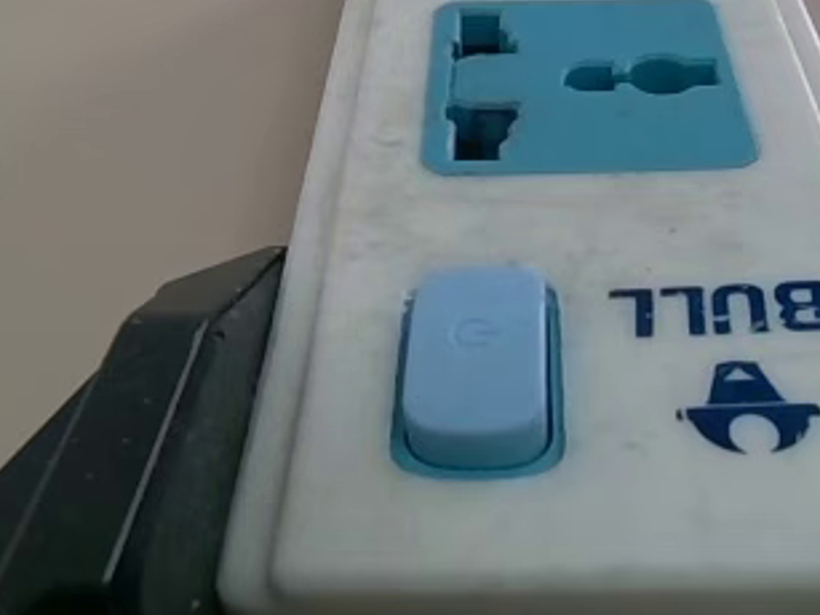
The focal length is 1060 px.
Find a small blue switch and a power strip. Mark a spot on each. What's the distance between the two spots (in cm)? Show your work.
Small blue switch: pixel (476, 383), depth ≈ 7.7 cm
Power strip: pixel (621, 485), depth ≈ 7.3 cm
Gap in the image plane ≈ 1.2 cm
Depth gap = 7.7 - 7.3 = 0.4 cm
Distance = sqrt(gap in the image plane^2 + depth gap^2) = sqrt(1.2^2 + 0.4^2) = 1.3 cm
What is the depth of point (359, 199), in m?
0.098
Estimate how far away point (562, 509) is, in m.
0.072
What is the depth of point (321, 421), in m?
0.078
